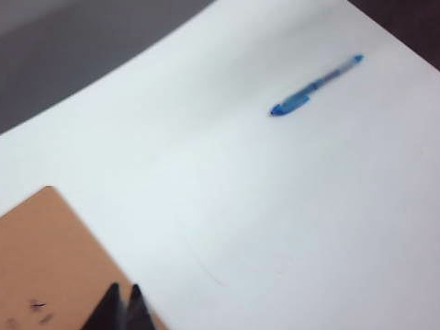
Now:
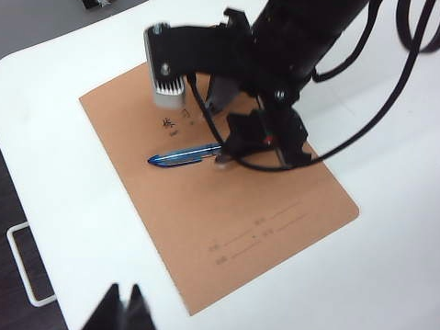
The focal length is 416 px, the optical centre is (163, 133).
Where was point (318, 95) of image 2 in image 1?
[180, 268]
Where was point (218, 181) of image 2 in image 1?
out of view
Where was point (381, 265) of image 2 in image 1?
out of view
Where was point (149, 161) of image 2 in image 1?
out of view
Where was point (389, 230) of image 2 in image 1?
out of view
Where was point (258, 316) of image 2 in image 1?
out of view
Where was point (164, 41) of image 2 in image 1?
moved
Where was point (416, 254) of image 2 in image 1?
out of view
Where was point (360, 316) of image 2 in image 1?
out of view
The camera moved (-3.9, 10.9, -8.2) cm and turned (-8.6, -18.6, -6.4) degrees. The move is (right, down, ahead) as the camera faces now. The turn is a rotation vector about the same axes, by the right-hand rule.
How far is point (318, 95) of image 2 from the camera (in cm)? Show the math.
Same point in image 1: (180, 268)
Lens distortion: small
With the camera's turn undone = (180, 268) rotated by (8.6, 18.6, 6.4) degrees = (306, 216)
Shift in y = 216 - 95 = 121 px
Pixels from centre = 216 - 133 = 83 px
Depth = (focal length * move down - pixels from centre * move ahead) / shift = (416 * 10.9 - 83 * (-8.2)) / 121 = (4534.4 - (-680.6)) / 121 = 5215 / 121 = 43.1 cm
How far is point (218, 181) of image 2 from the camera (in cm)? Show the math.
Same point in image 1: out of view, so can't triangulate
Depth: about 40.6 cm
